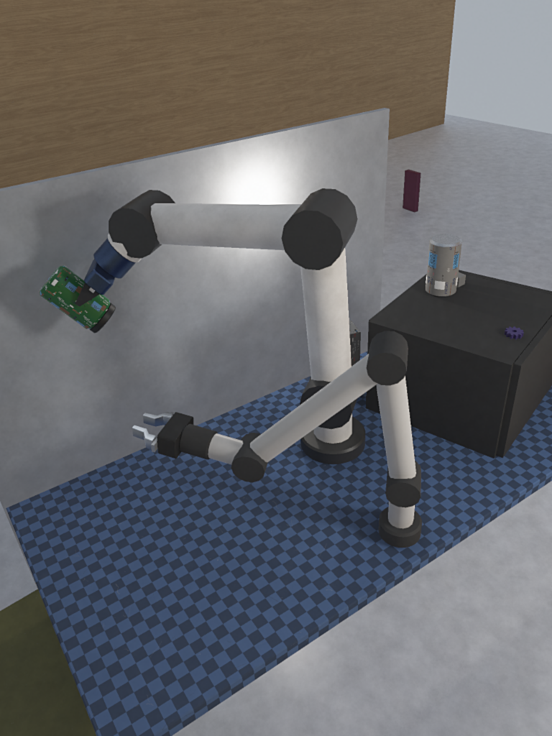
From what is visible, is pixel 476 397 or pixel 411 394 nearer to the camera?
pixel 476 397

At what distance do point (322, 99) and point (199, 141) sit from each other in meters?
1.278

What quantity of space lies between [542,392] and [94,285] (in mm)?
975

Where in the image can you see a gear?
(514, 333)

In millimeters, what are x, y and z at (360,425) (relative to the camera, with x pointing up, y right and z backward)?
(-119, 176, -1273)

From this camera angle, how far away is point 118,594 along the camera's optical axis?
1.001 m

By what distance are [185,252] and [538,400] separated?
2.966ft

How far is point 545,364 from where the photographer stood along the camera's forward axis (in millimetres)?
1265

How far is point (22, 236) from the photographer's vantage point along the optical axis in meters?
1.302

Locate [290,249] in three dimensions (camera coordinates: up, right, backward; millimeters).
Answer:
(195, 23, -1005)

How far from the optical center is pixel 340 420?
46.02 inches

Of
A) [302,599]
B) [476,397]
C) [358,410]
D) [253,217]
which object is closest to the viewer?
[302,599]

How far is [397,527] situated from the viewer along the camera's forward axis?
1.039 metres

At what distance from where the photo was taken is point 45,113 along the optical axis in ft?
12.702

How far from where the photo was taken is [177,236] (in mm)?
1146

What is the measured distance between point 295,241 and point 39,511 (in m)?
0.703

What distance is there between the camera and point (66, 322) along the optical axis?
4.736 ft

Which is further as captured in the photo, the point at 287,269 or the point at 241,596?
the point at 287,269
